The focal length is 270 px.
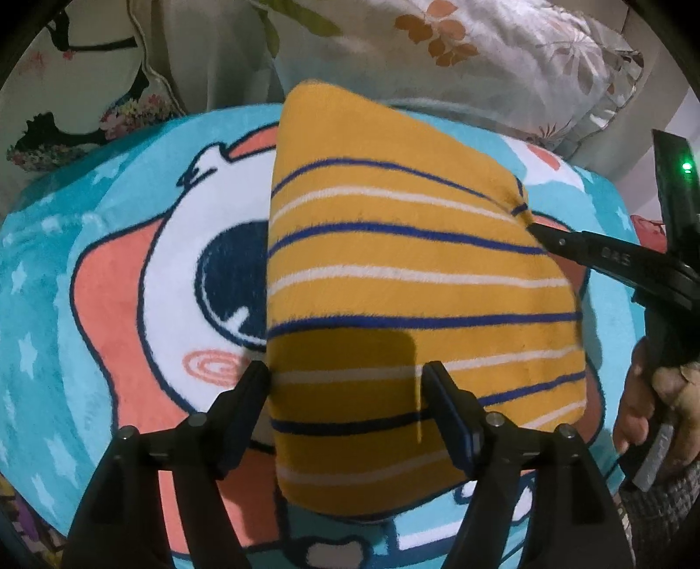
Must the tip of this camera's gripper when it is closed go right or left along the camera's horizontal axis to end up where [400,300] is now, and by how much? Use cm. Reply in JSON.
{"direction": "right", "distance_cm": 2.4}

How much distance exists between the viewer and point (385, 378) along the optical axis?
0.105 meters

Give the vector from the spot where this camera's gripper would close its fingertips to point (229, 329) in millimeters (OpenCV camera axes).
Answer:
(-74, -11, 28)

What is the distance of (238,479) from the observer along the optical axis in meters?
0.127

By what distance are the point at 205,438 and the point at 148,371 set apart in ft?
0.391

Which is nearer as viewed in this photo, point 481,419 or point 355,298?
point 481,419

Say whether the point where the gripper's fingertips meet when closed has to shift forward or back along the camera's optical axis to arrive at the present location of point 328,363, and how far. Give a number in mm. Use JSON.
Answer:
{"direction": "back", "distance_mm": 25}

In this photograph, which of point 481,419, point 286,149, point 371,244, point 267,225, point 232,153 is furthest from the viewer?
point 232,153

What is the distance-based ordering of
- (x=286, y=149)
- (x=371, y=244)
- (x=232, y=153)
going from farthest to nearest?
(x=232, y=153) → (x=286, y=149) → (x=371, y=244)

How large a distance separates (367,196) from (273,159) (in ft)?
0.419

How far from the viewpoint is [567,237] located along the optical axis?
142mm

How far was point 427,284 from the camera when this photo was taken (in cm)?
12.0

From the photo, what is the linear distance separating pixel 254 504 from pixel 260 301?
0.441 feet

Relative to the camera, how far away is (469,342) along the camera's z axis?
118 mm

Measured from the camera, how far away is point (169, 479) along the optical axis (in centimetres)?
11.7

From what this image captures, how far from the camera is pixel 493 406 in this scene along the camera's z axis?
111 millimetres

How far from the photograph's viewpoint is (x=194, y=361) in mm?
148

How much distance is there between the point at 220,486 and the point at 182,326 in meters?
0.108

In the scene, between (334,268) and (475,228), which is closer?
(334,268)

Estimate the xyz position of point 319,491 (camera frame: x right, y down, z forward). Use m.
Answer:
(-0.011, 0.084, 0.090)

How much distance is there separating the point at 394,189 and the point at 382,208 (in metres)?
0.016

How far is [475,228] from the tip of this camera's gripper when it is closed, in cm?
10.2

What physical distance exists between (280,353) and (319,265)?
4.2 cm

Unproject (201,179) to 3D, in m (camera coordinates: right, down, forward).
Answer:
(-0.124, -0.097, 0.192)

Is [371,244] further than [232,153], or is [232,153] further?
[232,153]

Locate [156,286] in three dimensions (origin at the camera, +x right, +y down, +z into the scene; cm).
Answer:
(-13.8, -0.4, 16.0)

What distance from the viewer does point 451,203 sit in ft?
0.455
